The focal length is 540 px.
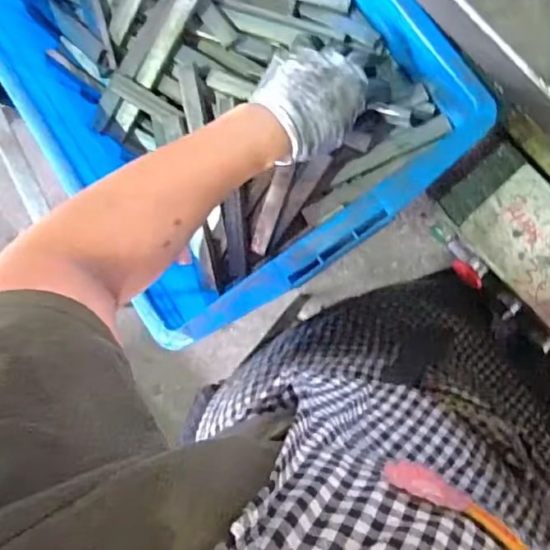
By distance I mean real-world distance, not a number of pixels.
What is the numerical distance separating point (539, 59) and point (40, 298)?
1.135 ft

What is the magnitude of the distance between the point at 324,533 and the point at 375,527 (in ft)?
0.07

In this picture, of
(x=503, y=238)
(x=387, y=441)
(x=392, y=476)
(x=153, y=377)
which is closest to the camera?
(x=392, y=476)

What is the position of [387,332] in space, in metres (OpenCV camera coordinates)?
(0.110, 0.052, 0.510)

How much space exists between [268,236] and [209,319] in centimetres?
12.5

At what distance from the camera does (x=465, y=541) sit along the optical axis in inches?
8.27

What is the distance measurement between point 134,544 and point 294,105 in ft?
1.13

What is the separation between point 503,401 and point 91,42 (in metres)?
0.58

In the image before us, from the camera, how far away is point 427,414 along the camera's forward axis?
35.1 centimetres

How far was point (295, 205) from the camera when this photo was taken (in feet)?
1.81

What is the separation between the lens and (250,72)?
0.59 metres

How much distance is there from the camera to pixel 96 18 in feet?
1.96

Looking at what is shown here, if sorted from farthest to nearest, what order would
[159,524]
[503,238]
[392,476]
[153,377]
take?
[153,377] → [503,238] → [392,476] → [159,524]

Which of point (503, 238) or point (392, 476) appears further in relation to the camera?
point (503, 238)

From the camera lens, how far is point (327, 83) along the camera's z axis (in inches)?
17.44

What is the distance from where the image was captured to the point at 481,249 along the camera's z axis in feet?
1.64

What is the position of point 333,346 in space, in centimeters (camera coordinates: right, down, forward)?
(5.6, 6.2, 48.3)

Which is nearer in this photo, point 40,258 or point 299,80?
point 40,258

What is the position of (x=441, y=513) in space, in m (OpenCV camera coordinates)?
(0.069, 0.096, 0.221)

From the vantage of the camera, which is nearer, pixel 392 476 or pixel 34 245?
pixel 392 476

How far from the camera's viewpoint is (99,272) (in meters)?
0.36

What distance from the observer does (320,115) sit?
43.8 centimetres

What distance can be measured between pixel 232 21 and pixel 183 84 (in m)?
0.09
